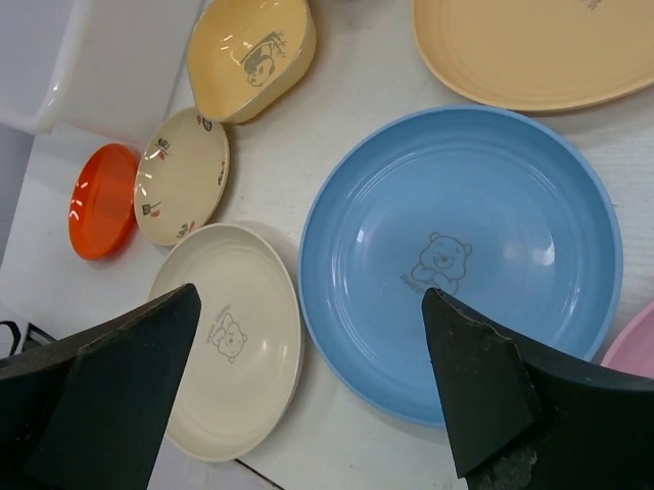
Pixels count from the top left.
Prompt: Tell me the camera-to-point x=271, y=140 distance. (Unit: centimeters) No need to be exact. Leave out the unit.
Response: 38

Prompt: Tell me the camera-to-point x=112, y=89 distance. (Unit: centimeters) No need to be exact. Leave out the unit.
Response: 41

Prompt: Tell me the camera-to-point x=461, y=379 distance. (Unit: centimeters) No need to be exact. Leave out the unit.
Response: 11

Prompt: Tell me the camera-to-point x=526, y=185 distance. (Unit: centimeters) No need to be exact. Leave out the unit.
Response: 24

